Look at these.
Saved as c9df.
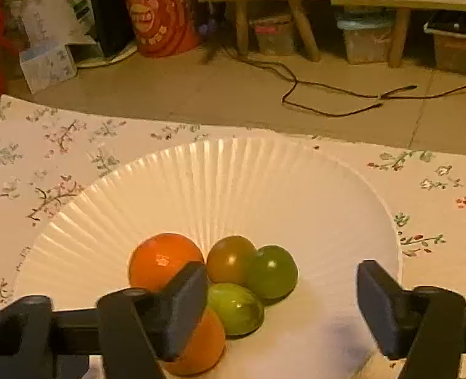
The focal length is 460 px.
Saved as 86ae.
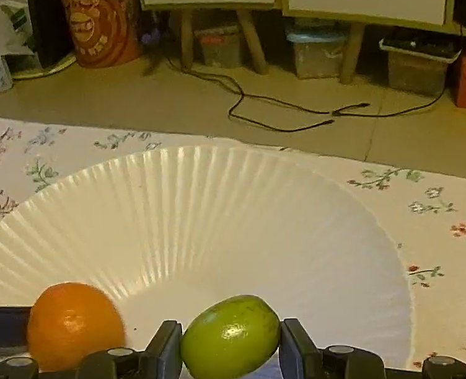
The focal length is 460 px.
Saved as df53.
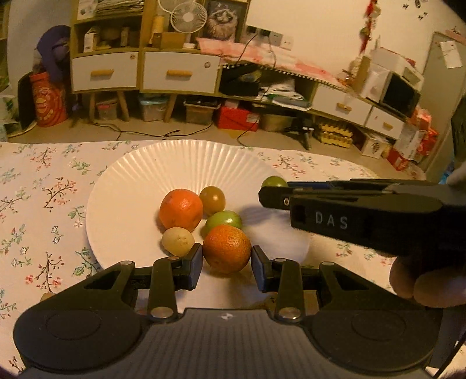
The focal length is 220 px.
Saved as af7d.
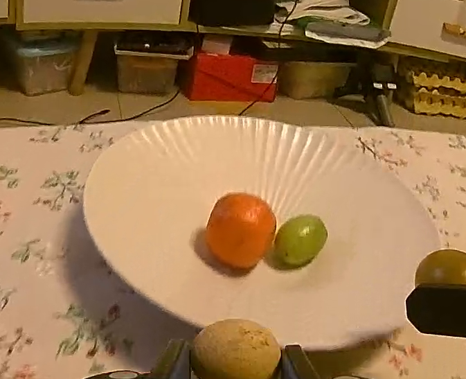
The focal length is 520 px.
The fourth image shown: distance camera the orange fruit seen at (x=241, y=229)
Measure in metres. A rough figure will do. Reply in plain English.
Maybe 0.28 m.

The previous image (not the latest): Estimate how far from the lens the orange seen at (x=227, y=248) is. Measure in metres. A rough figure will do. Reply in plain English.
I'd estimate 0.15 m.

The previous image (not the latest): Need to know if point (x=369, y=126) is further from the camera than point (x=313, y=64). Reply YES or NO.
YES

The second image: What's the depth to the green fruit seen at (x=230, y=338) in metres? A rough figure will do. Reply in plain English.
The green fruit seen at (x=230, y=338) sits about 0.13 m away.

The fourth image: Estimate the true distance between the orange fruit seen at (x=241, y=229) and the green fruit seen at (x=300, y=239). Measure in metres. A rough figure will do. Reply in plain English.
approx 0.04 m

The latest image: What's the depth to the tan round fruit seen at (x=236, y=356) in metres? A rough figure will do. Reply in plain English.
Estimated at 0.14 m.

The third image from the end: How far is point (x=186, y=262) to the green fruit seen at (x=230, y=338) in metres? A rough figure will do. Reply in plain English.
It comes to 0.11 m.

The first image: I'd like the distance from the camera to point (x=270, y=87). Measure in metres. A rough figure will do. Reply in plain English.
1.14 m from the camera.

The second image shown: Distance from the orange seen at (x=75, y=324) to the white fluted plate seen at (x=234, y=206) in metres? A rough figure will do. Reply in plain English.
0.11 m

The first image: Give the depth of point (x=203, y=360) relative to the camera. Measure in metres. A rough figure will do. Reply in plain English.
Approximately 0.20 m.

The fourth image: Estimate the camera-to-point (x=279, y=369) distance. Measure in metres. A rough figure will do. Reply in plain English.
The depth is 0.14 m.

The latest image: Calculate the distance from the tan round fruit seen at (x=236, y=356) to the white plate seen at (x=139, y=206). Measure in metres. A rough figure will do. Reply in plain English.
That's roughly 0.17 m.

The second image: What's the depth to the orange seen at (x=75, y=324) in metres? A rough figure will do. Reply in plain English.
0.16 m or so.

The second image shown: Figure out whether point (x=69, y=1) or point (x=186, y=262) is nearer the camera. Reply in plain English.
Point (x=186, y=262) is nearer.

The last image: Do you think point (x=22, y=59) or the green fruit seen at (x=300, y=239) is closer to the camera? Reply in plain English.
The green fruit seen at (x=300, y=239) is closer to the camera.

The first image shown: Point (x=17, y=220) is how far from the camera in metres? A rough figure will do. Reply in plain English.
Depth: 0.36 m.

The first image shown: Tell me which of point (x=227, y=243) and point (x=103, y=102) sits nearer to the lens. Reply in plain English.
Point (x=227, y=243) is nearer the lens.

